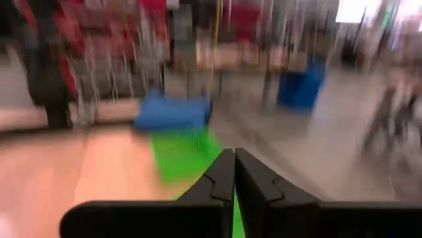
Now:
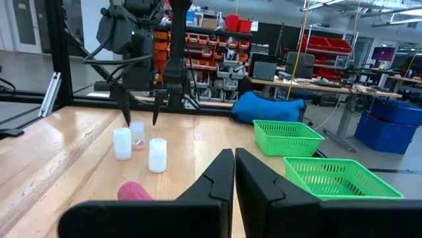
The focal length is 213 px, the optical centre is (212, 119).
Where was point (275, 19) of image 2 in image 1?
out of view
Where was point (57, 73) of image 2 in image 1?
out of view
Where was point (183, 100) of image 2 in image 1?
[69, 119]
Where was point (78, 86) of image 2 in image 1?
out of view
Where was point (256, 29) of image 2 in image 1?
out of view
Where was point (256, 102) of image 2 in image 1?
[158, 112]
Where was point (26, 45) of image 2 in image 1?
out of view
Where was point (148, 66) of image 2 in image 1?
moved
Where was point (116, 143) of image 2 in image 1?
out of view
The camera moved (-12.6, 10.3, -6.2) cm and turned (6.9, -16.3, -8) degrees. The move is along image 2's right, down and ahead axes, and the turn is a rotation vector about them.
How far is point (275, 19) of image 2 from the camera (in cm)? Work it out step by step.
Match in image 1: out of view, so can't triangulate
Depth by eye ≈ 434.5 cm
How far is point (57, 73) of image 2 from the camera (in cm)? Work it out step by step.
Match in image 1: out of view, so can't triangulate
Depth by eye ≈ 65.9 cm
